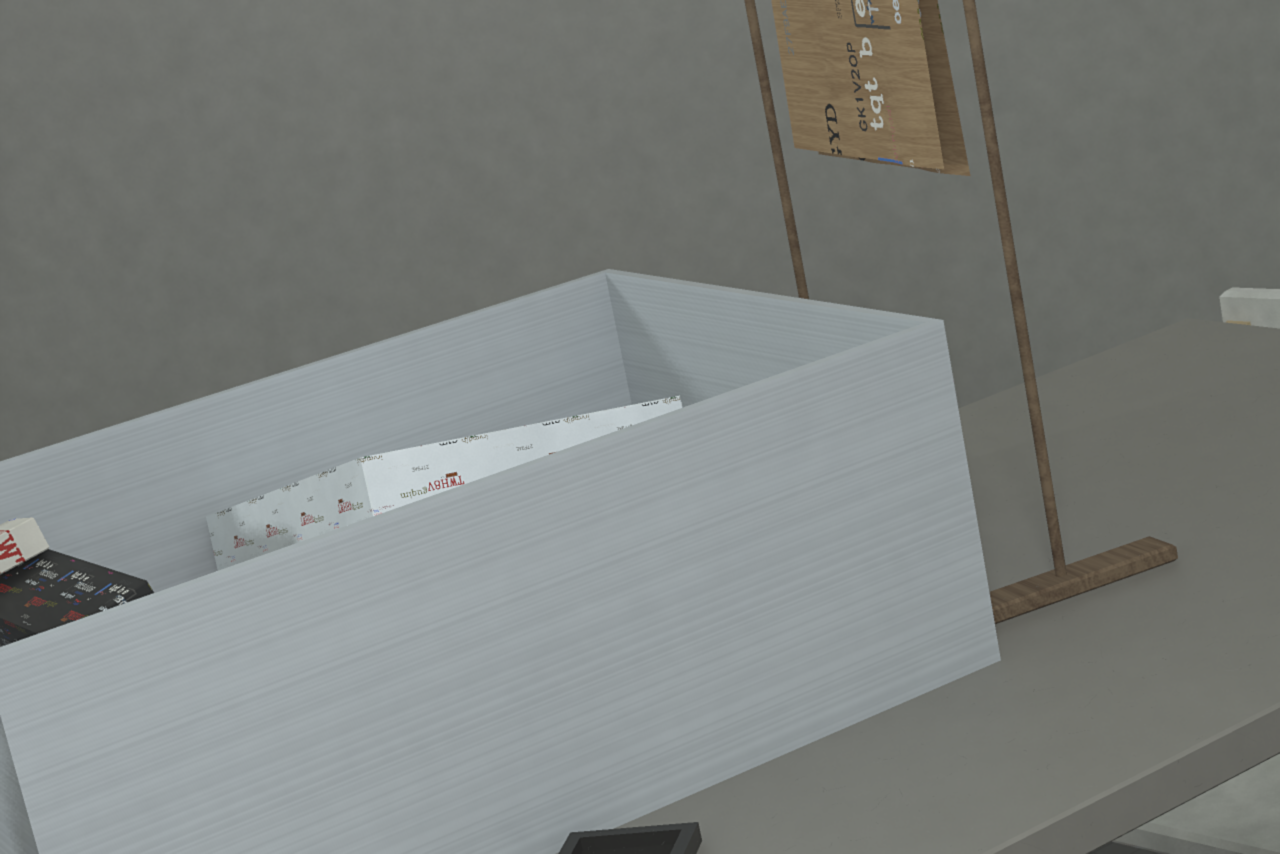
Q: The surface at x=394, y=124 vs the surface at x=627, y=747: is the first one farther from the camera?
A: yes
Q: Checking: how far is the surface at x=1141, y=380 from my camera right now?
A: 213 centimeters
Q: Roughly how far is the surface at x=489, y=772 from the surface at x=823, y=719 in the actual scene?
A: 22 centimeters
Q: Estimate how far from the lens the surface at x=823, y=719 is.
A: 154 centimeters
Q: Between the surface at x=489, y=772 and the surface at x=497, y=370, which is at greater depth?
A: the surface at x=497, y=370
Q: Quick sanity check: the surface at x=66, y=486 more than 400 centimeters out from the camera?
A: no
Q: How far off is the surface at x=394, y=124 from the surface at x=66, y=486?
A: 318 centimeters
